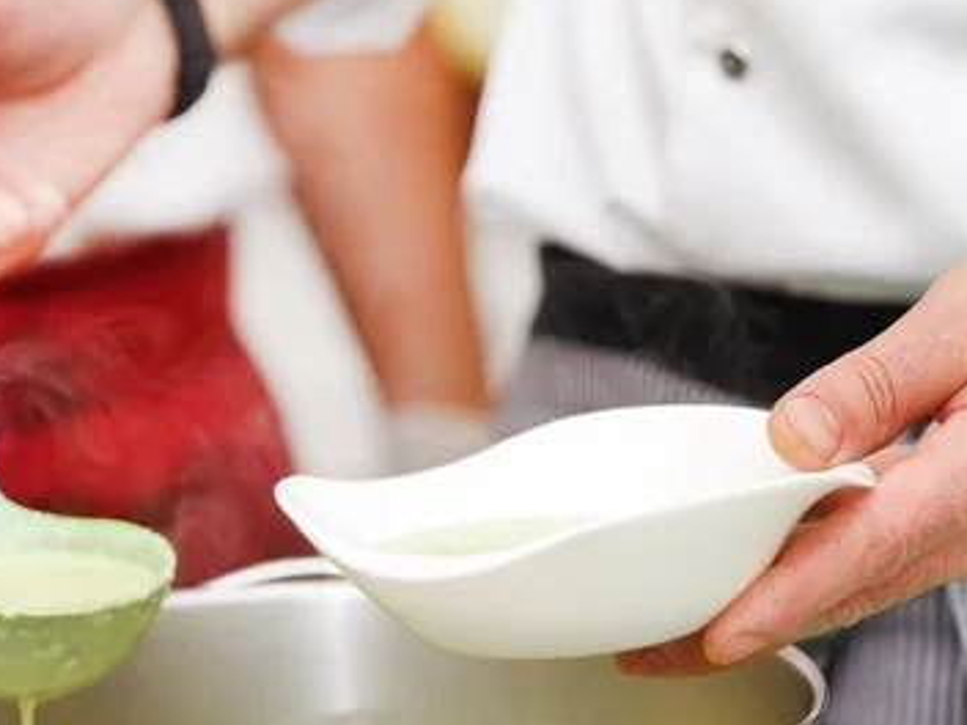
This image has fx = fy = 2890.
Q: Guess how far the white ceramic bowl is from the lens. In m, please. Return JSON.
A: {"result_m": 0.83}
Q: Guess how far point [355, 674] is from the lens. In m, please. Return JSON.
A: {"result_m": 0.98}
Q: Guess how far point [135, 405] is from the lens. In m, please. Return JSON.
A: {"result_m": 1.31}
Q: Guess how far point [369, 232] is from the lens. In m, please. Return JSON.
A: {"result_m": 1.34}
Q: Guess how far point [723, 344] is from the lens. In m, please. Return JSON.
A: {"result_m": 1.27}
Q: The white ceramic bowl at pixel [600, 545] from point [355, 674], distance (m)? Return JSON.
A: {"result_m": 0.17}
Q: how far apart point [723, 344] and point [135, 405]
In m, please. Return JSON.
A: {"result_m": 0.27}
